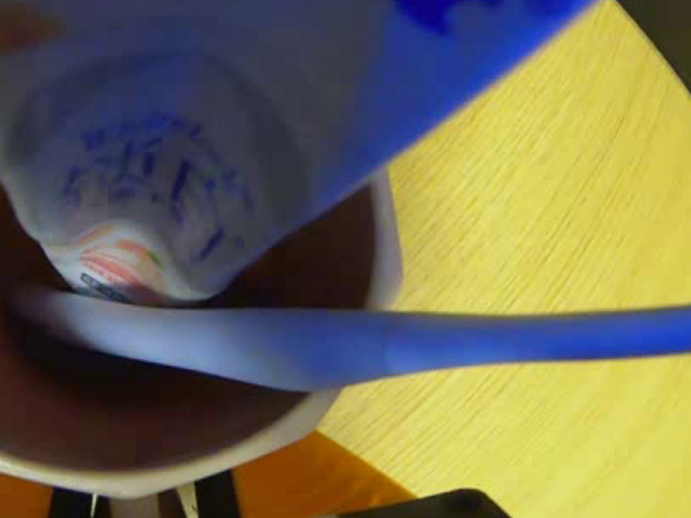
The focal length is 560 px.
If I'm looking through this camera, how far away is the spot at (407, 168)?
20.4 cm
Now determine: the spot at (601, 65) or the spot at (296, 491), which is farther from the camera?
the spot at (601, 65)
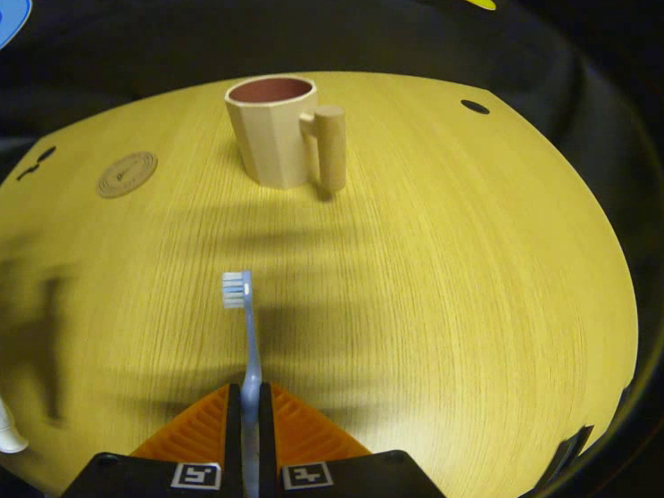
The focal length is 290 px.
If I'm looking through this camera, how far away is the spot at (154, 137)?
33.3 cm
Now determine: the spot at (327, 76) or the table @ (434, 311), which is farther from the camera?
the spot at (327, 76)
